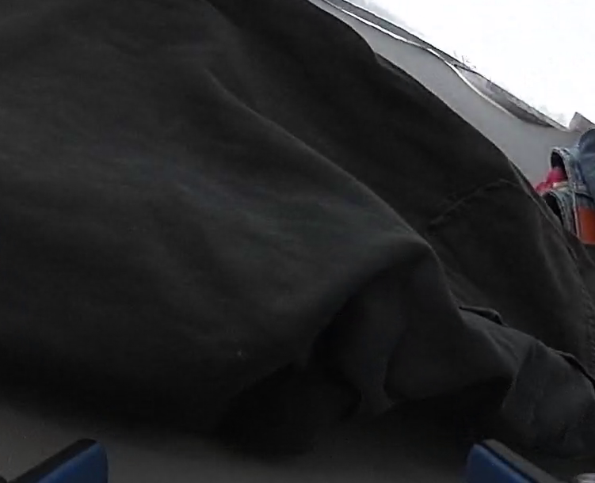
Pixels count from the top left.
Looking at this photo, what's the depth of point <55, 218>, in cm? 16.9 cm.
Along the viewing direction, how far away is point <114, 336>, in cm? Close to 17.7 cm.
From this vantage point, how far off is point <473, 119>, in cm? Somewhere near 59.8 cm.
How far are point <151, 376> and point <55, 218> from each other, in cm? About 5.7 cm apart.
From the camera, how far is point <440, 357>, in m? 0.212 m.
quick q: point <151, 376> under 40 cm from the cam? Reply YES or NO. YES.
